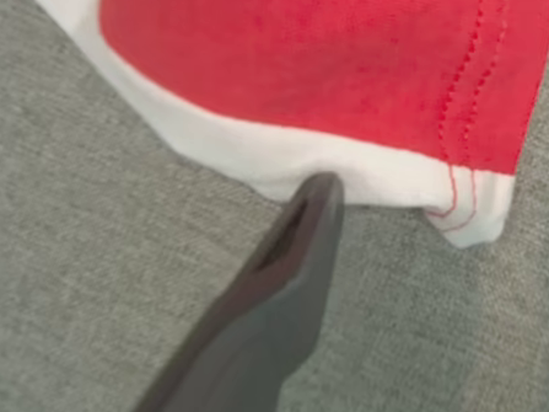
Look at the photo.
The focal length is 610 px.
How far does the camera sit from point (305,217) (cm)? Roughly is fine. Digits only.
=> 10
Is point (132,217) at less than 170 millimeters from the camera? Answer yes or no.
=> yes
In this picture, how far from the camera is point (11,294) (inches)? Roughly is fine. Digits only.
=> 5
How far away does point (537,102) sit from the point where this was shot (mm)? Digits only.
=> 110
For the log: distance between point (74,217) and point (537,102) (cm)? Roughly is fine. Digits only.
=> 9
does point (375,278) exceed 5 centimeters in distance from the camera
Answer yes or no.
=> yes
